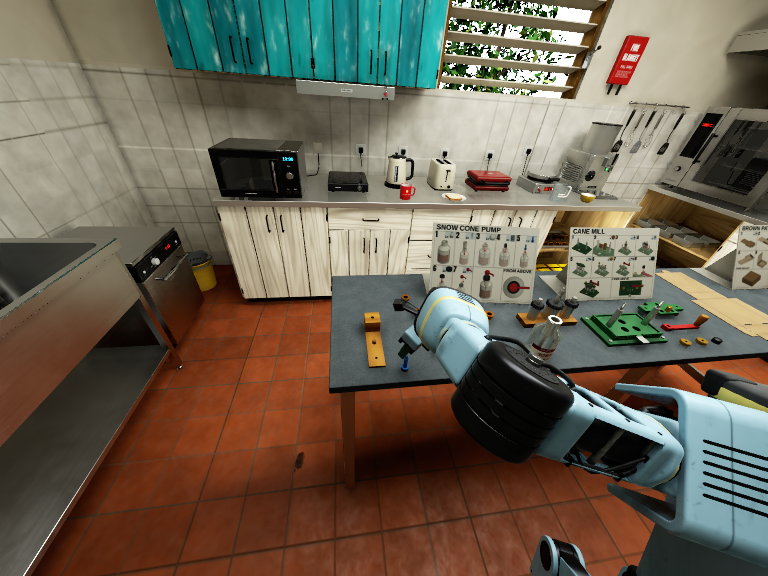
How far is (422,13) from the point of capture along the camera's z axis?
159.4 centimetres

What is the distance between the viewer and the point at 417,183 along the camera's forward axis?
2.28m

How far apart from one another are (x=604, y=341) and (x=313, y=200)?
1682 millimetres

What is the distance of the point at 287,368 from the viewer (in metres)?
1.79

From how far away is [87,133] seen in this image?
179.2 cm

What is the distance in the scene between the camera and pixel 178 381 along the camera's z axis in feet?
5.46

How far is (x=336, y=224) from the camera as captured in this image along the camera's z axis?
75.38 inches

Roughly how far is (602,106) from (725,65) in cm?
102.4

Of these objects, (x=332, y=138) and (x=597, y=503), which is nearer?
(x=597, y=503)

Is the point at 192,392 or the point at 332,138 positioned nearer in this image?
the point at 192,392

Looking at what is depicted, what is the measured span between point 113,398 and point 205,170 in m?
1.74

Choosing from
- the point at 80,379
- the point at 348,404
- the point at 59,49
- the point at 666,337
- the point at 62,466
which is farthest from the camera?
the point at 59,49

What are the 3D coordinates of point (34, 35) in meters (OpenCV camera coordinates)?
(-1.929, -1.394, 1.497)

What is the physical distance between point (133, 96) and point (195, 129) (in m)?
0.38

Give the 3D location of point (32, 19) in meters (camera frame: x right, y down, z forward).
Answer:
(-1.930, -1.474, 1.489)

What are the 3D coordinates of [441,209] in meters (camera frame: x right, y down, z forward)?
(0.414, -0.565, 1.953)

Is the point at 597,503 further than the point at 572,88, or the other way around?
the point at 572,88

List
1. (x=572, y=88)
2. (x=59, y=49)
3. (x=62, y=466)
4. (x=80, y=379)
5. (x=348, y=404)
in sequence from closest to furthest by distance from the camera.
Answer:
(x=348, y=404) < (x=62, y=466) < (x=80, y=379) < (x=59, y=49) < (x=572, y=88)

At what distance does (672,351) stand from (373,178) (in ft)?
6.90

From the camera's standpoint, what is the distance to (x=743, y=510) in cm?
31.2

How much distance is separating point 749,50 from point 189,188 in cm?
452.8

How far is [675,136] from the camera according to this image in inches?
100.80

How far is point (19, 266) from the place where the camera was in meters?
1.22
